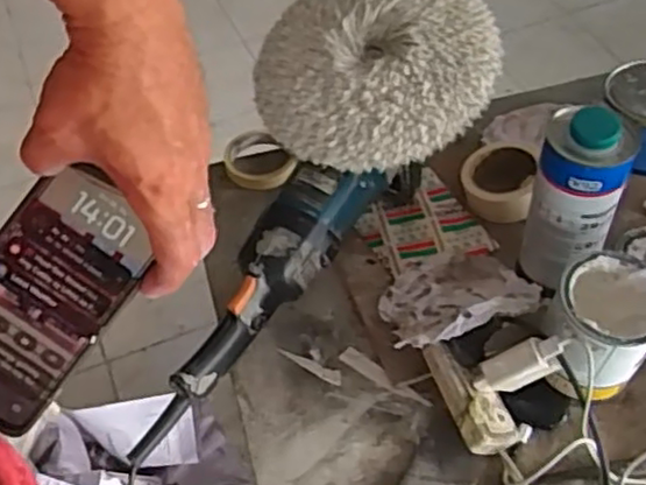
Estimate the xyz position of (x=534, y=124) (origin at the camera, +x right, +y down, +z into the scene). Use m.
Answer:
(0.291, -0.162, 1.045)

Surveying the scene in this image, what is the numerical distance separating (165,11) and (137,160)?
0.243 feet

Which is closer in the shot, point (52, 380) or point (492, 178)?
point (52, 380)

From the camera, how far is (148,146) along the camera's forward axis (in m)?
0.383

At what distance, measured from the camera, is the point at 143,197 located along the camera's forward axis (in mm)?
395

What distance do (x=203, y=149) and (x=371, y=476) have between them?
17.29 inches

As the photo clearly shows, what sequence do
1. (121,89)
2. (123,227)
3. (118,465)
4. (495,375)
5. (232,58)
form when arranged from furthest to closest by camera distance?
(232,58) → (118,465) → (495,375) → (123,227) → (121,89)

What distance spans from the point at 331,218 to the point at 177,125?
1.437ft

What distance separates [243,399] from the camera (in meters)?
0.797

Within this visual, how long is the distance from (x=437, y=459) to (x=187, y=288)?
1.003 meters

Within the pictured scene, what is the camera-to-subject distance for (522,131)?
1049mm

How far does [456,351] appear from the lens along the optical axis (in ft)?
2.475

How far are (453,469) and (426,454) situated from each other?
0.102 ft

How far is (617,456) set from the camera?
0.750 m

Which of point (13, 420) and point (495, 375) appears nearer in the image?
point (13, 420)

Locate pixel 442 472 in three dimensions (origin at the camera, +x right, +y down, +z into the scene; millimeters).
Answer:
(114, 219, 727)

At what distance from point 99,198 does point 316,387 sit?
42.3 cm

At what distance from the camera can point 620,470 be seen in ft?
2.372

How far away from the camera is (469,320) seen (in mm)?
745

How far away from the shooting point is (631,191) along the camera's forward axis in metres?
0.950

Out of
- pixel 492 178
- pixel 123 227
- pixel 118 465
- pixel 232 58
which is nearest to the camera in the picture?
pixel 123 227

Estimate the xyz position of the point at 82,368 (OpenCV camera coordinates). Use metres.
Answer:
(-0.505, 0.265, 1.605)

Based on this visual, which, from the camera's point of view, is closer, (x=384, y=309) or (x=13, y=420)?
(x=13, y=420)
